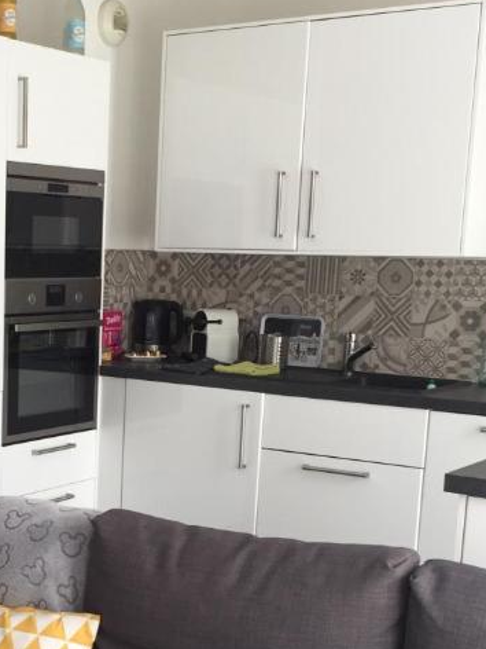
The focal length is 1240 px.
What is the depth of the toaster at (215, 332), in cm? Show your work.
Edge pixels: (215, 308), (215, 363)
Real size ~ 22.5 cm
Size in pixels = 363 - 308 = 55 px
Distance from the camera = focal length * real size / size in pixels = 1240 * 22.5 / 55 = 507.3 cm
